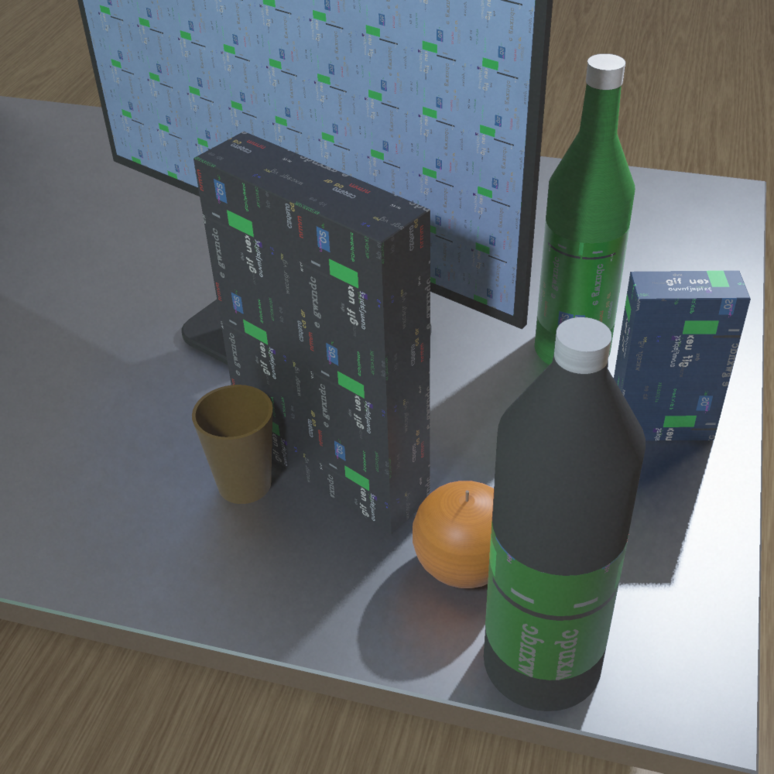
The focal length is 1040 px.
Can you tell how far the cup at pixel (239, 454) is from the camera?
Options: 1714 millimetres | 6896 millimetres | 3438 millimetres | 854 millimetres
854 millimetres
Estimate how far from the lens the monitor at pixel (348, 110) is.
Options: 859 millimetres | 442 millimetres
859 millimetres
I need to know if the point at (73, 251) is closer than 800 millimetres to the camera.
Options: No | Yes
No
Tell me the distance from the viewpoint to the box at pixel (326, 319).
Options: 4169 millimetres | 2372 millimetres | 768 millimetres | 1350 millimetres
768 millimetres
For the point at (442, 401) and the point at (546, 1), which is farther from the camera?
Options: the point at (546, 1) | the point at (442, 401)
the point at (442, 401)
From the camera's point of view, which is nearer: the point at (43, 289) or the point at (595, 248)?
Options: the point at (595, 248) | the point at (43, 289)
the point at (595, 248)
Work out how far the point at (631, 262) is from the camera's viewpoint.
Options: 1157 millimetres | 377 millimetres | 661 millimetres
1157 millimetres
